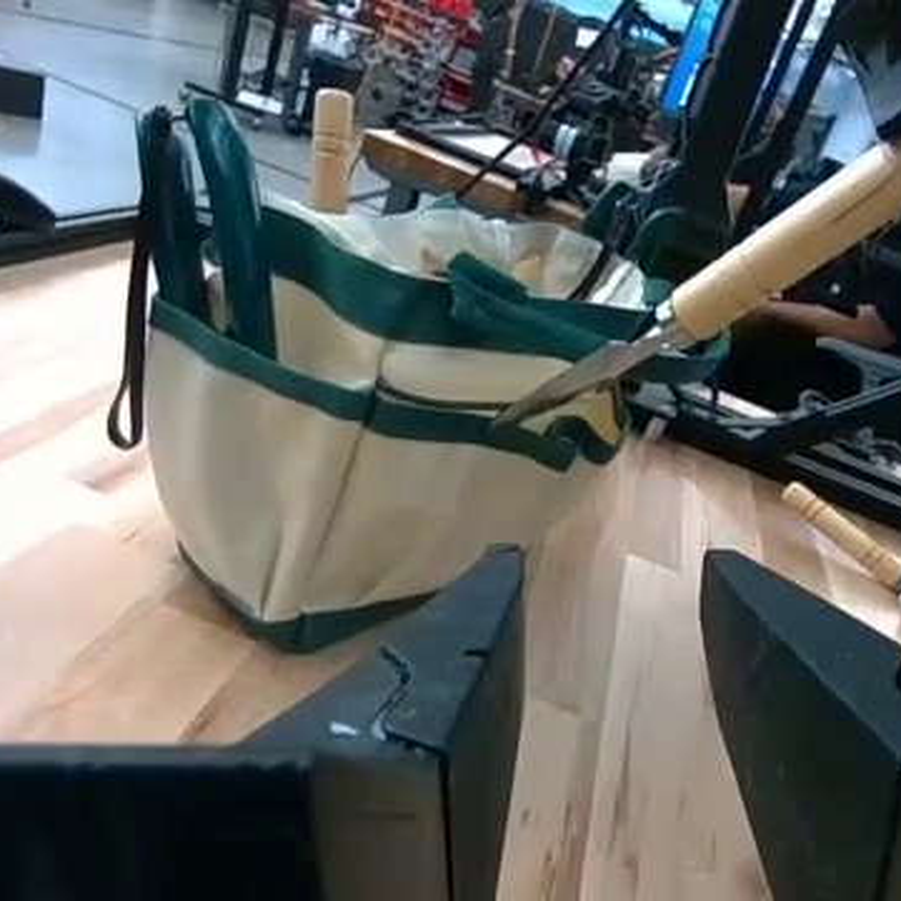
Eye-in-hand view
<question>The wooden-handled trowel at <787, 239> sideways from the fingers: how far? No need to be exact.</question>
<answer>2 inches to the right, approximately.</answer>
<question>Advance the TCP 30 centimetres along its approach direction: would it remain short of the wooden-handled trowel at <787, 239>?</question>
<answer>no</answer>
